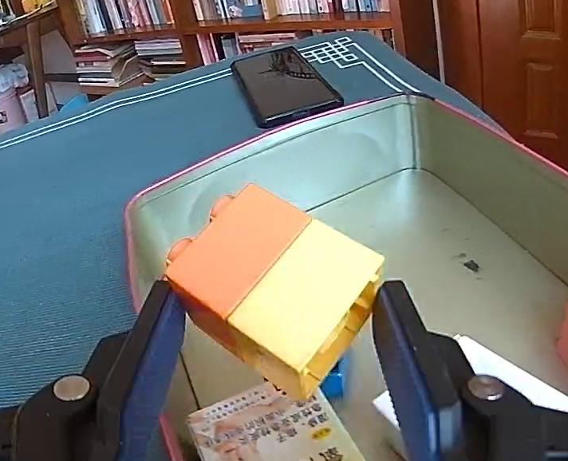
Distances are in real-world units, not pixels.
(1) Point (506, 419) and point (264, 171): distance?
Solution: 21.2 cm
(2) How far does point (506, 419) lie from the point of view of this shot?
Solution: 6.8 cm
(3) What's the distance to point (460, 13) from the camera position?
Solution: 117.7 cm
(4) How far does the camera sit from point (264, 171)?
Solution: 26.6 cm
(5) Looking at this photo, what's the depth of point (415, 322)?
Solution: 9.5 cm
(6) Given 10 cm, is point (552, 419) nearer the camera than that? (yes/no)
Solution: Yes
